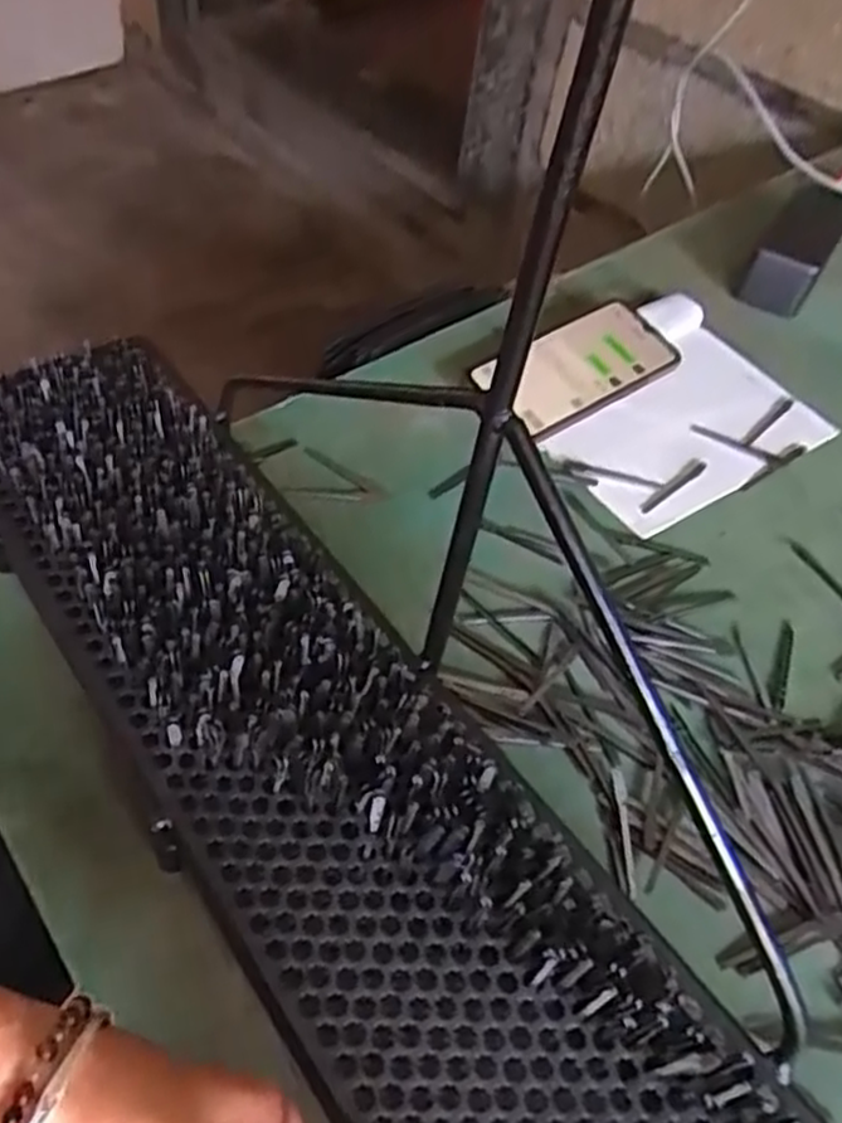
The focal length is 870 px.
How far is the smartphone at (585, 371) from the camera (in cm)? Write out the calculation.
Edges: (470, 379), (676, 353)
Actual span across the view ≈ 15.2 cm
Span in the image = √((676 - 470)² + (379 - 353)²) = 208 px
Distance from the camera = focal length × actual span / span in the image = 870 × 15.2 / 208 = 63.6 cm
